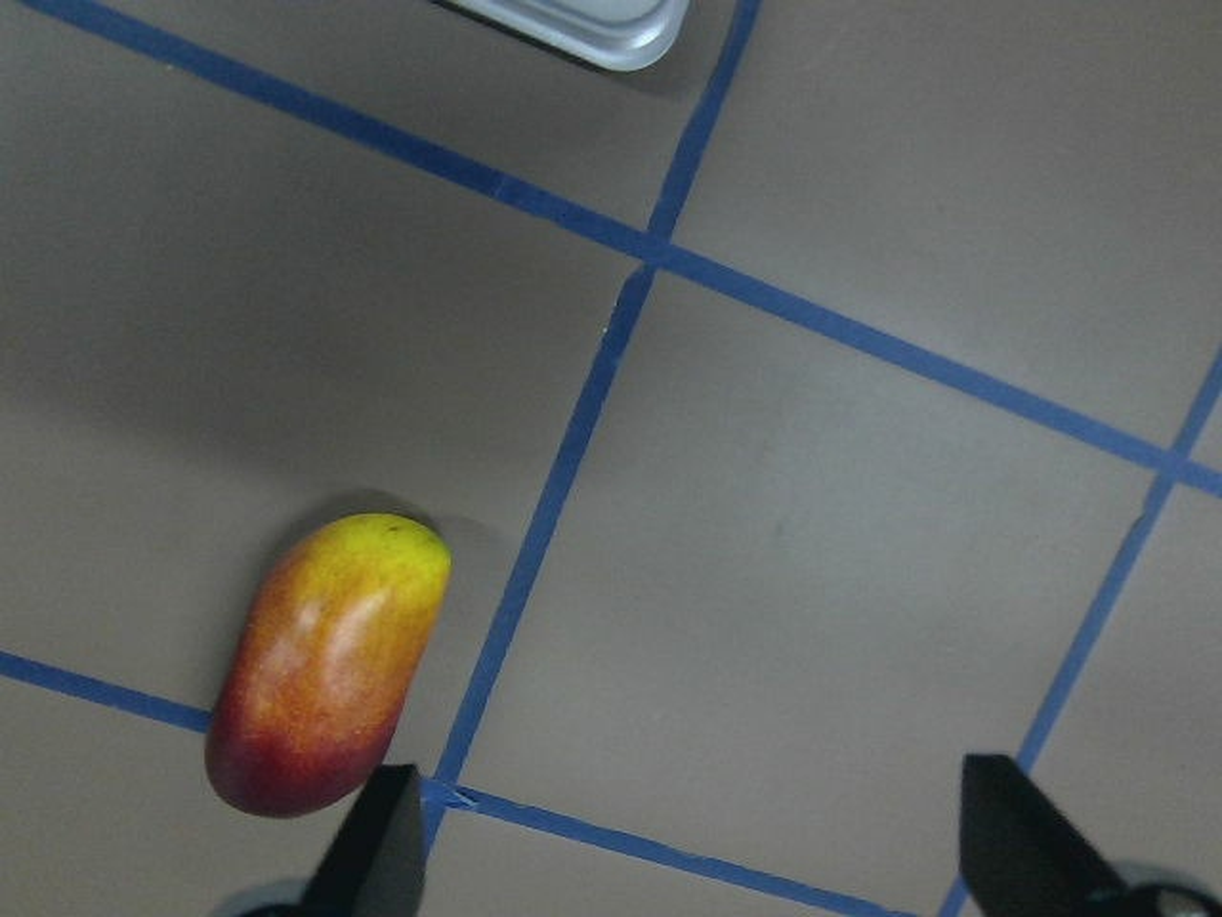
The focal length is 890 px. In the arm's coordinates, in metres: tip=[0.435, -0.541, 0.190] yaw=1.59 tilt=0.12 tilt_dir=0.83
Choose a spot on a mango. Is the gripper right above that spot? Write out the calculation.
Mango: at (331, 663)
Spot straight below the gripper: (608, 514)
Gap right in the picture ≈ -0.097 m
Gap up in the picture ≈ -0.033 m
Picture right, in the arm's axes = (cos(yaw), sin(yaw)) = (cos(1.59), sin(1.59)) = (-0.019, 1.000)
Picture up, in the arm's axes = (-sin(yaw), cos(yaw)) = (-1.000, -0.019)
Move = gap right * picture right + gap up * picture up = -0.097 * (-0.019, 1.000) + (-0.033) * (-1.000, -0.019) = (0.035, -0.096) m
New position = tip + move = (0.435, -0.541) + (0.035, -0.096) = (0.470, -0.637) m
Length of the move = sqrt(0.035^2 + (-0.096)^2) = 0.102 m
Lined up (within 0.02 m)? 0.102 >= 0.02, so no
